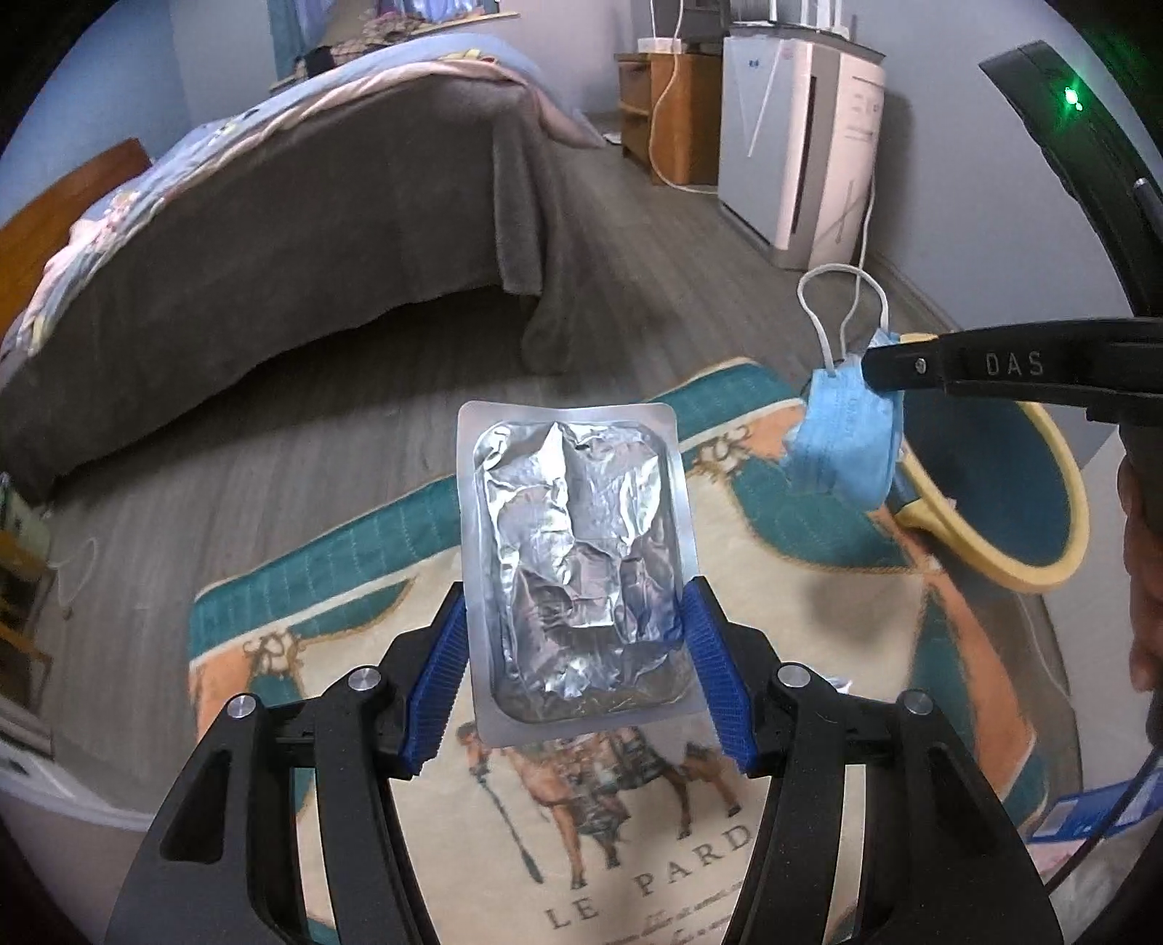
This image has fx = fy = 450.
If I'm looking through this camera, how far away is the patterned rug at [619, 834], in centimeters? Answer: 17.1
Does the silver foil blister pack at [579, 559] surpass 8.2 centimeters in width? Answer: no
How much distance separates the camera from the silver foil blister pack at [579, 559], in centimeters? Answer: 11.3
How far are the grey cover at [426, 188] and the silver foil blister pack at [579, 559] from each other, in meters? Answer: 0.590
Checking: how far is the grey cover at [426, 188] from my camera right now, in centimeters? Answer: 48.2
